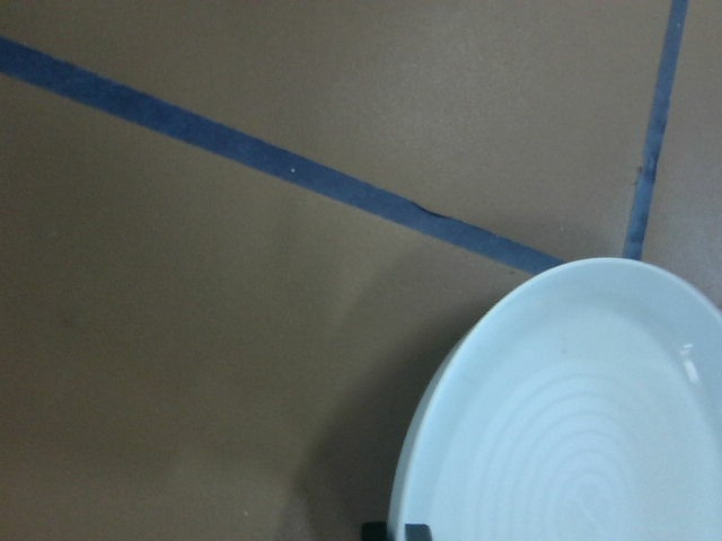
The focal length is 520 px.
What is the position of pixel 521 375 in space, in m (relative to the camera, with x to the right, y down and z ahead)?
(0.057, 0.037, 0.187)

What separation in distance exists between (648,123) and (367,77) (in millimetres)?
130

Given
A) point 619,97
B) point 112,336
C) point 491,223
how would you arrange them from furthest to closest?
point 619,97 → point 491,223 → point 112,336

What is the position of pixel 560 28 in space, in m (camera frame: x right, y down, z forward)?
(0.080, -0.099, 0.211)

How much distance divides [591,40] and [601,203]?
6.8 centimetres

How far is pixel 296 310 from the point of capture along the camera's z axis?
170mm

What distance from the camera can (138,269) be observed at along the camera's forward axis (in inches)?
6.06

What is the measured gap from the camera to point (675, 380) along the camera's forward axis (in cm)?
21.6

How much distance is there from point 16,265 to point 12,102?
0.04 m

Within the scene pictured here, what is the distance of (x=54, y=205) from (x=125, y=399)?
59 millimetres

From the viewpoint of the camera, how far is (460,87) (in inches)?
7.66

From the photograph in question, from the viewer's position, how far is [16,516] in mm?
141

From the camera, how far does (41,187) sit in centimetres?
14.6

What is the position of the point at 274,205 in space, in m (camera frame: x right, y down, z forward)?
(-0.028, -0.022, 0.169)

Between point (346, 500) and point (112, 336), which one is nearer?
point (112, 336)

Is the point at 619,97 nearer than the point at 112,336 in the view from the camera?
No

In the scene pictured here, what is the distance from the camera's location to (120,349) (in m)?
0.15

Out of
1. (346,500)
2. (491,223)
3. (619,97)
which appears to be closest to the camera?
(346,500)

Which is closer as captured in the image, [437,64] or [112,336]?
[112,336]

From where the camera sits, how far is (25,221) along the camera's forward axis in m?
0.14

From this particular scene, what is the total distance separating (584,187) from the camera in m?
0.21

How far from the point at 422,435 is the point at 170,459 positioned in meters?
0.08

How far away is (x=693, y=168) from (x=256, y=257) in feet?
0.65
